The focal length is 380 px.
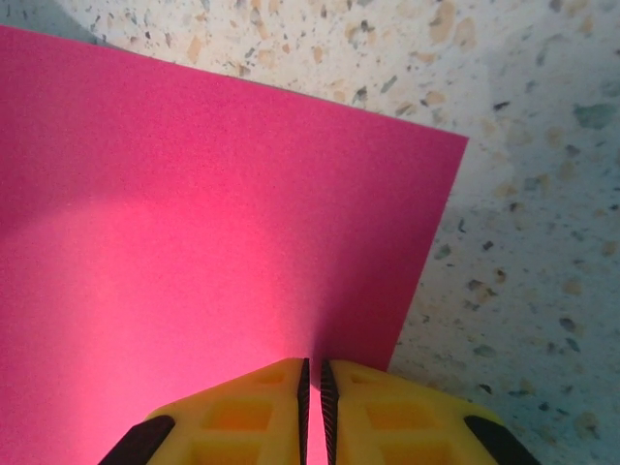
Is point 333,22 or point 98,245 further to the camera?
point 98,245

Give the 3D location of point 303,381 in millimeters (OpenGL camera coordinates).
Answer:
(-2, -31, -80)

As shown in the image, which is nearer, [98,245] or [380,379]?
[380,379]

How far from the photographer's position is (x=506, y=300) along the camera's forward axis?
0.217 feet

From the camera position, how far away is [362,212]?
74 millimetres

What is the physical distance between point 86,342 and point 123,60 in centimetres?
8.9

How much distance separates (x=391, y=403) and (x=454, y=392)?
0.017 metres

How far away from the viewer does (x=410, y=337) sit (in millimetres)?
78

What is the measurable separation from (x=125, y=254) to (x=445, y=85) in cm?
9.4

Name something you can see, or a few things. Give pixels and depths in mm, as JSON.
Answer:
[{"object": "flat sheet", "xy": [194, 213], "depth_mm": 95}]

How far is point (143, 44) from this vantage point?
0.302 feet

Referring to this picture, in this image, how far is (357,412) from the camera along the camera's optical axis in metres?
0.063

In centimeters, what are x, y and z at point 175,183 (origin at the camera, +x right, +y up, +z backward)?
(-3.4, 1.3, -9.5)

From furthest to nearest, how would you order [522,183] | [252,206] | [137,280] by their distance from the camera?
1. [137,280]
2. [252,206]
3. [522,183]

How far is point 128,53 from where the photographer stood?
9.3 centimetres

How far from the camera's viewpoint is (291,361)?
0.085 meters

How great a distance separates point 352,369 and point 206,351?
0.147ft

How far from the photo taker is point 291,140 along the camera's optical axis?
0.255 feet
